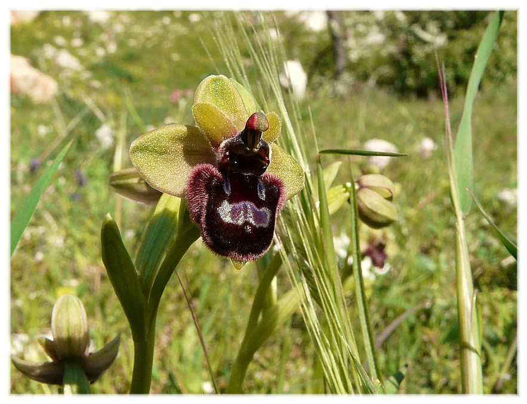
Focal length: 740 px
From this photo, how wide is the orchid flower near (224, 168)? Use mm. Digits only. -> 23
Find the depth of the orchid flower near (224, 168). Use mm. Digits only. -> 100
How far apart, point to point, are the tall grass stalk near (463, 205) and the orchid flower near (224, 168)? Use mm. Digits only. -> 34
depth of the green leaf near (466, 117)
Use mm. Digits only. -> 104
